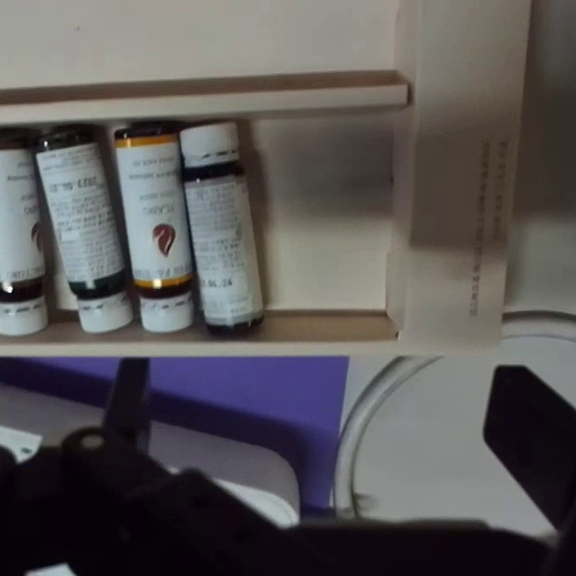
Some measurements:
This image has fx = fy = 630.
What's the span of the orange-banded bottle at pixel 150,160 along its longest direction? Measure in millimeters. Approximately 80 mm.
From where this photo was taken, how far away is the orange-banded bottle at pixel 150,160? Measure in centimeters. Estimated at 23.1 cm.
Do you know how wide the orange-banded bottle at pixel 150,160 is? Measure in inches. I'd estimate 0.9 in.
